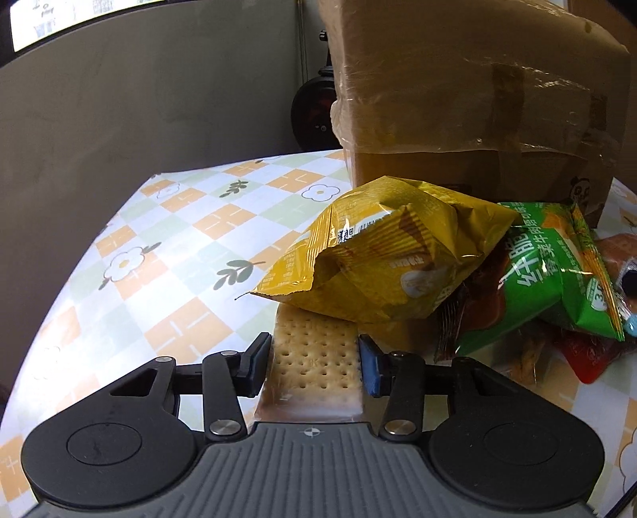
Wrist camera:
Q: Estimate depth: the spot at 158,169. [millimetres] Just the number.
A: 867
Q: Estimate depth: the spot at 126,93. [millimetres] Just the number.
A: 670
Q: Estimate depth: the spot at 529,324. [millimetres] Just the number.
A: 155
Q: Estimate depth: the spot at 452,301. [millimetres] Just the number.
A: 156
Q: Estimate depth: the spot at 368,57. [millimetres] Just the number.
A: 145
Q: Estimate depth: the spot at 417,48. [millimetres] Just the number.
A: 135
